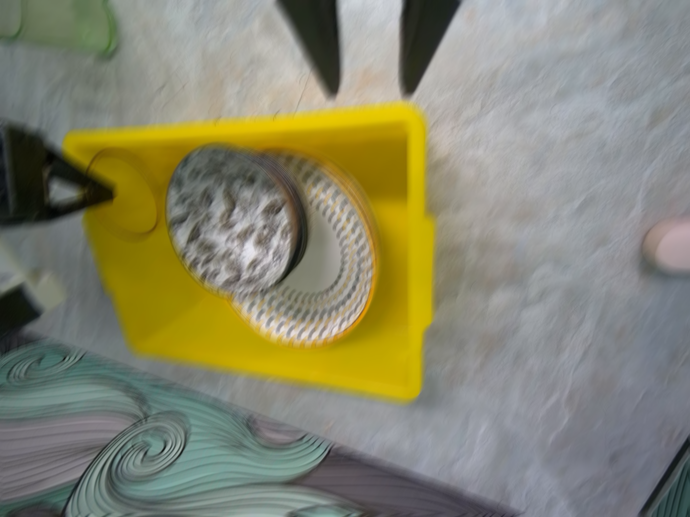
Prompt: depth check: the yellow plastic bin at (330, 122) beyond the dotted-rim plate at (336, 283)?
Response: No

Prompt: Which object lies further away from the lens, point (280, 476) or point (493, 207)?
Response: Point (280, 476)

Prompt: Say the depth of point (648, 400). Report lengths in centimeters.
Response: Roughly 28.9 cm

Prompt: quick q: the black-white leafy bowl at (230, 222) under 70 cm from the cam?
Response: Yes

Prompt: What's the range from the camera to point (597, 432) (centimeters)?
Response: Roughly 32.0 cm

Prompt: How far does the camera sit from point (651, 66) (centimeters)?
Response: Roughly 20.9 cm

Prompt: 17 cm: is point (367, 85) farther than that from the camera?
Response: Yes

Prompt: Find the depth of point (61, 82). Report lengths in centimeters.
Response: Roughly 42.5 cm

